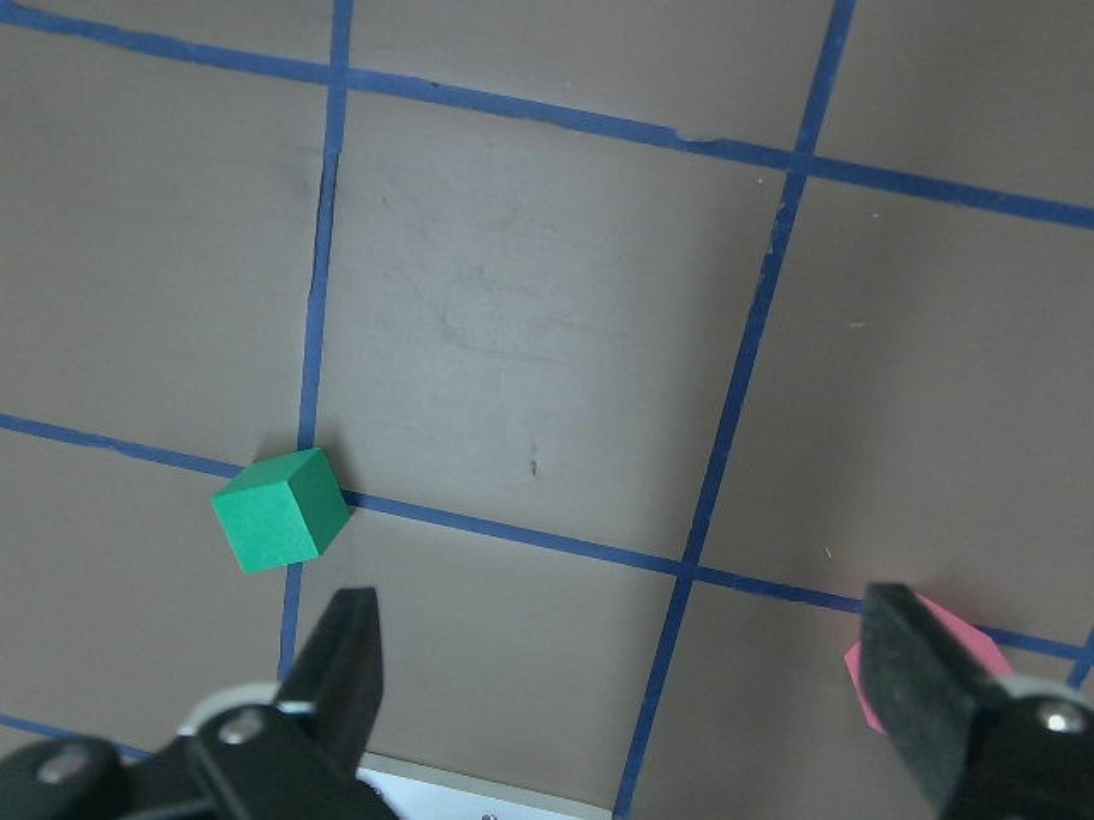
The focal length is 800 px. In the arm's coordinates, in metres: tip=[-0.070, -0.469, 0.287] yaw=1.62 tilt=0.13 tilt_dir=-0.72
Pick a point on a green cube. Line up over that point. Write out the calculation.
Green cube: at (282, 511)
Going straight down, the gripper lands at: (640, 321)
Error right in the image: about -0.194 m
Error up in the image: about -0.097 m
Image right, in the arm's axes = (cos(yaw), sin(yaw)) = (cos(1.62), sin(1.62)) = (-0.049, 0.999)
Image up, in the arm's axes = (-sin(yaw), cos(yaw)) = (-0.999, -0.049)
Move = error right * image right + error up * image up = -0.194 * (-0.049, 0.999) + (-0.097) * (-0.999, -0.049) = (0.106, -0.189) m
Target = tip + move = (-0.070, -0.469) + (0.106, -0.189) = (0.036, -0.658) m
Distance to move = sqrt(0.106^2 + (-0.189)^2) = 0.217 m
Lined up before moving (within 0.02 m)? 0.217 >= 0.02, so no
